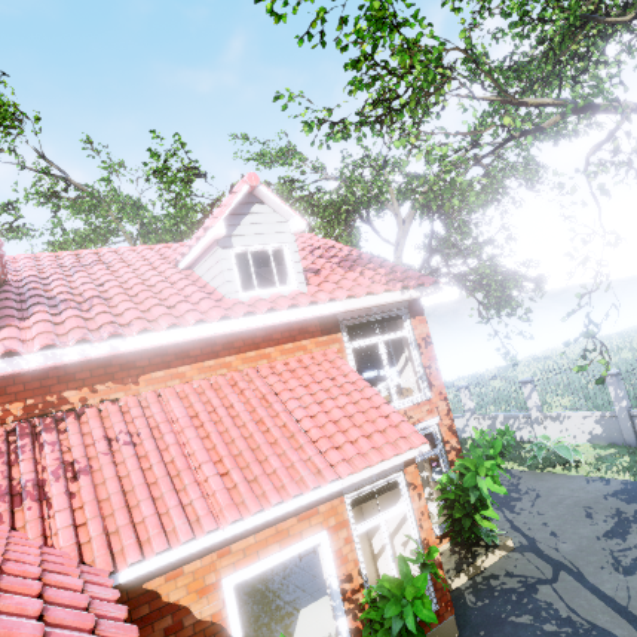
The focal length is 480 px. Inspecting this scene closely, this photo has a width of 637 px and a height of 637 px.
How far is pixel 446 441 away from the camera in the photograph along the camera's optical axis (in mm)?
12257

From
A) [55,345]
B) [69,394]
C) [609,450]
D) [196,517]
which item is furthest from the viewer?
[609,450]

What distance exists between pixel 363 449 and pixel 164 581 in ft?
11.8

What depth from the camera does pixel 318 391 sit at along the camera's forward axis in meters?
9.64

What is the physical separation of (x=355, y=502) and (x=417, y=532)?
1.34 metres

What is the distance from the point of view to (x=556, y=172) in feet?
24.2

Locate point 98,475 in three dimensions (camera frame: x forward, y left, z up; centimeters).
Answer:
(730, 327, -230)

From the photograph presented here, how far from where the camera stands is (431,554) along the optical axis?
25.3ft

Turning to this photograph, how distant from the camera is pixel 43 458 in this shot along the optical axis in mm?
7434

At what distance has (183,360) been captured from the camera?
9340 mm

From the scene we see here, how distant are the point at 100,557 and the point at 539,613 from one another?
7491 millimetres

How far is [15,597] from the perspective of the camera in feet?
13.1

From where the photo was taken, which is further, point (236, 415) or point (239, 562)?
point (236, 415)

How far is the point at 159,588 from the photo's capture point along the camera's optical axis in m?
6.61

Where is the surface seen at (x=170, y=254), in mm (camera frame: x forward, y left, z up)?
(13097, 4124, 1825)

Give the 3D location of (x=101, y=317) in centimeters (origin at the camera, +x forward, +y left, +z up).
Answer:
(876, 398, 7)

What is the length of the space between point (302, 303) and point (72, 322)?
4.40 meters

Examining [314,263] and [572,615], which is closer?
[572,615]

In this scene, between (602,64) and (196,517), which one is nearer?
(196,517)

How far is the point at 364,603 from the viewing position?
7394 millimetres

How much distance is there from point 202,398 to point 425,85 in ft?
23.3

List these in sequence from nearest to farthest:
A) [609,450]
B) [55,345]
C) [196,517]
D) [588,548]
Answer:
[196,517]
[55,345]
[588,548]
[609,450]

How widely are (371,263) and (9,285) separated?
875 centimetres
